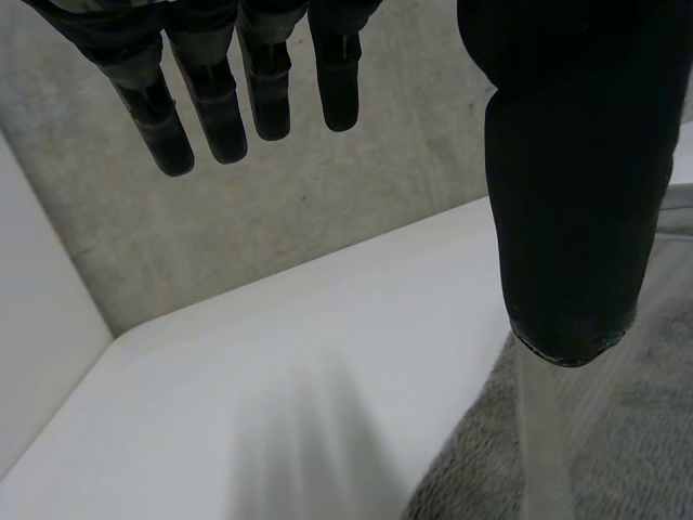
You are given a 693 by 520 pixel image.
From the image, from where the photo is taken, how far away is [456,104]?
0.685 m

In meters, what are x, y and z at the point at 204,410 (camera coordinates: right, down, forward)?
(-0.123, 0.125, 0.363)

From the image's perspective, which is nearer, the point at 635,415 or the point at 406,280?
the point at 635,415

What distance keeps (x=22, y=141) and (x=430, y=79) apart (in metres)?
0.600

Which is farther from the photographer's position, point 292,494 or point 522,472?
point 292,494

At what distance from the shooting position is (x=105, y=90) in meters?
0.588

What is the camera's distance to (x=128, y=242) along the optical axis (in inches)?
25.31

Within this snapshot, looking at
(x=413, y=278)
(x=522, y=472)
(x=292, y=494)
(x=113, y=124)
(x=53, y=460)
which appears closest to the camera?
(x=522, y=472)

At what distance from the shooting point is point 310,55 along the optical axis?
625 millimetres

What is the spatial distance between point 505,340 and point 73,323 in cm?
55.2

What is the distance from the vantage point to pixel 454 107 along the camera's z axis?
26.99 inches

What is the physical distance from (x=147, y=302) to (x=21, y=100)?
0.326 m

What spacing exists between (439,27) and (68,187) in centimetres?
60.2

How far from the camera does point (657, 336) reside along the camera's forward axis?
0.827 feet

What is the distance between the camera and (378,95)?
25.95 inches

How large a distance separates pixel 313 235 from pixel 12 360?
1.364ft

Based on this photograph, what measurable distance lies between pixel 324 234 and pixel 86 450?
43.5cm

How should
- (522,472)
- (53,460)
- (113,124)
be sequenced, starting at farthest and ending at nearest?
(113,124) → (53,460) → (522,472)

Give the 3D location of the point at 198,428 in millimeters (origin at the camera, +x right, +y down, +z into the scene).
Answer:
(-119, 132, 338)

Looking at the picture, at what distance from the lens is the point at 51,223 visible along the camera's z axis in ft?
2.010

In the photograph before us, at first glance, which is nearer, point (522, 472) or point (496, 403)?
point (522, 472)

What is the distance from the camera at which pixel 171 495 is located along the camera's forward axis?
0.275m

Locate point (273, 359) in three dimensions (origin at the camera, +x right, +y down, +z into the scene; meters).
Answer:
(-0.071, 0.092, 0.408)
